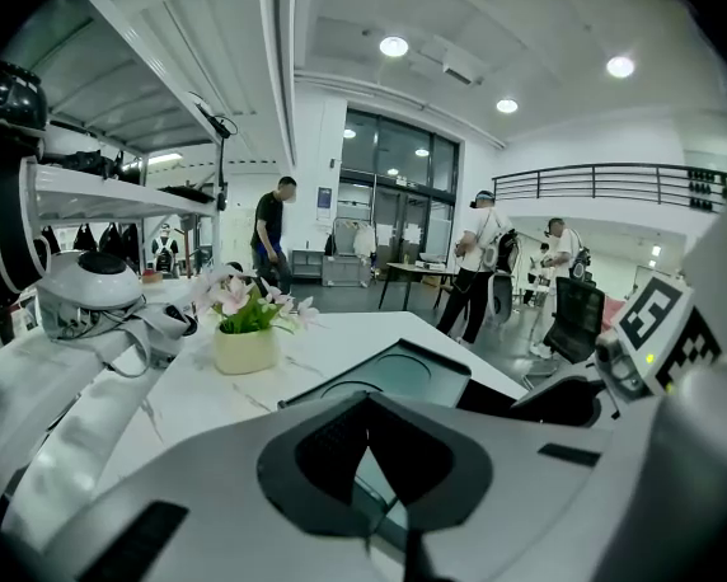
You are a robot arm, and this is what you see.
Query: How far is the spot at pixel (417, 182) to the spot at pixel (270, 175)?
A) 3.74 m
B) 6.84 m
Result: A
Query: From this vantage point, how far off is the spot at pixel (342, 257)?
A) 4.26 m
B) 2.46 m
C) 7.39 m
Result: A
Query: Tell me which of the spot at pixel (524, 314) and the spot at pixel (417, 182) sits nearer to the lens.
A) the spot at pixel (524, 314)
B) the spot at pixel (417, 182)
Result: A
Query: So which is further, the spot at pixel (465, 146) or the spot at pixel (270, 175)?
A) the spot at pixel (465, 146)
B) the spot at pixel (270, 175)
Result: A
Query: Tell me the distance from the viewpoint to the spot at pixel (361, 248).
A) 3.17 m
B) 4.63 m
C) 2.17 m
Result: B
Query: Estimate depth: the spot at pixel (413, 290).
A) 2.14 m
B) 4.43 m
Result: B
